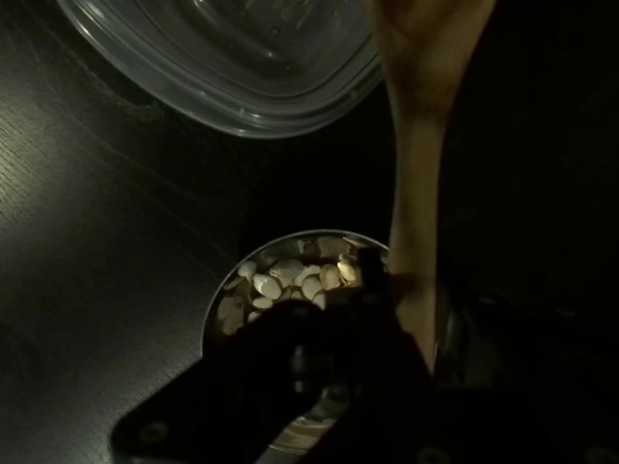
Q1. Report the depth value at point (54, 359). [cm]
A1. The depth of point (54, 359) is 29.8 cm.

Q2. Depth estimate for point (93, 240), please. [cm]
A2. From the viewpoint of this photo, point (93, 240) is 28.7 cm away.

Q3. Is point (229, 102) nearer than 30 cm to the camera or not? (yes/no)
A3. Yes

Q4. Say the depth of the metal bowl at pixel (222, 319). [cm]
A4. The metal bowl at pixel (222, 319) sits 24.7 cm from the camera.

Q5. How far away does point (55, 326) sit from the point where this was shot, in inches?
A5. The depth of point (55, 326) is 11.6 in.

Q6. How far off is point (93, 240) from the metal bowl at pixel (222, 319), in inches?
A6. The distance separating the metal bowl at pixel (222, 319) and point (93, 240) is roughly 4.0 in.

